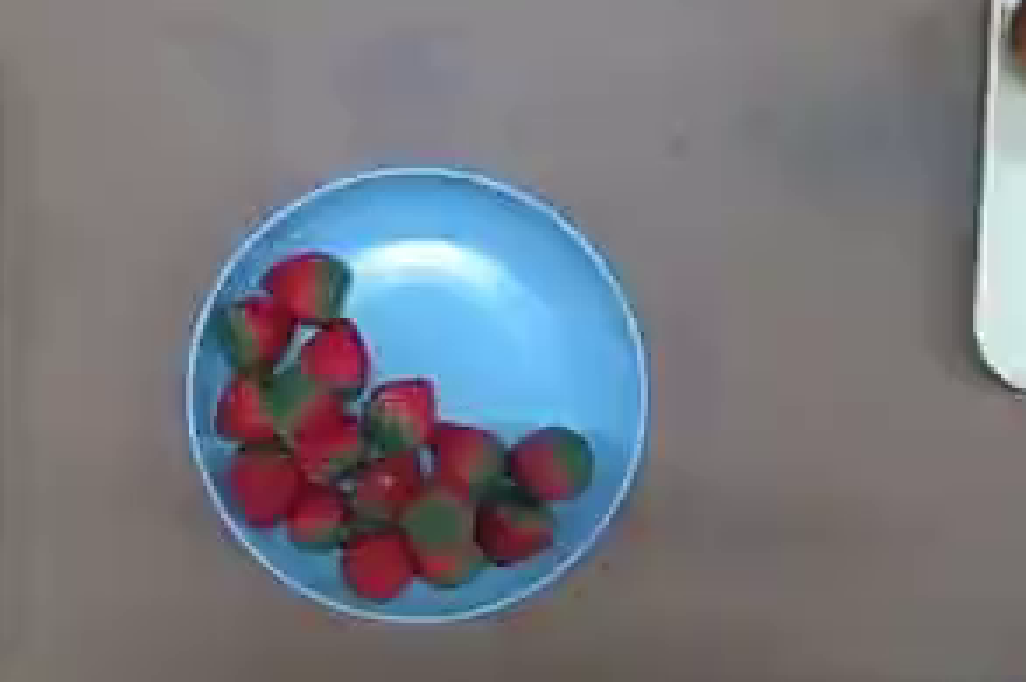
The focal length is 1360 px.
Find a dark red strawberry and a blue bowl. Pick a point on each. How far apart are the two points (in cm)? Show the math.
Dark red strawberry: pixel (302, 285), depth ~ 57.5 cm
Blue bowl: pixel (481, 295), depth ~ 59.8 cm
Gap in the image plane ~ 7.7 cm
Depth gap = 59.8 - 57.5 = 2.3 cm
Straight-line distance = sqrt(gap in the image plane**2 + depth gap**2) = sqrt(7.7**2 + 2.3**2) = 8.0 cm
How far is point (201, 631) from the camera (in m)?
0.625
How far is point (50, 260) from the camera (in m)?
0.606
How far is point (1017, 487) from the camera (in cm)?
60.8
